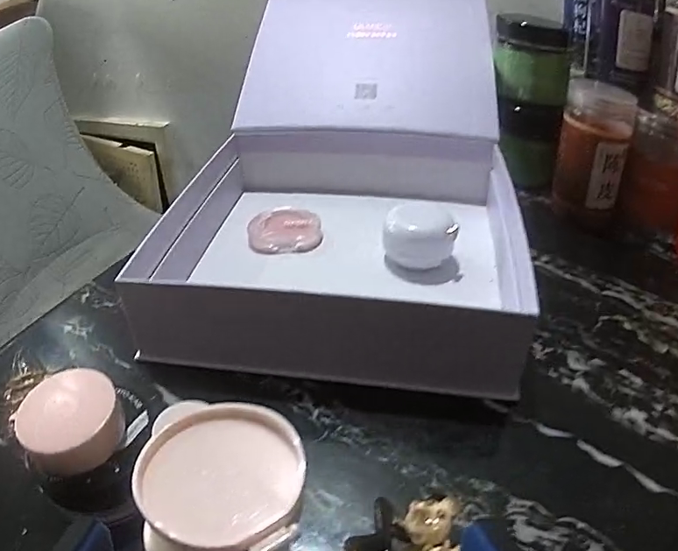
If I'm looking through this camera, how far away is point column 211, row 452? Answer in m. I'd say 0.18 m.
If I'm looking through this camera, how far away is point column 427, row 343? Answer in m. I'd say 0.27 m.
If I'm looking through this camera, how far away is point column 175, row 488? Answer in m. I'd say 0.16 m.
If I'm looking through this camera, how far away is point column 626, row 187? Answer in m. I'd say 0.42 m.
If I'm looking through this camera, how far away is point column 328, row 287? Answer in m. I'd say 0.36 m.
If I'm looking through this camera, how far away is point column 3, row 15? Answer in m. I'd say 0.90 m.
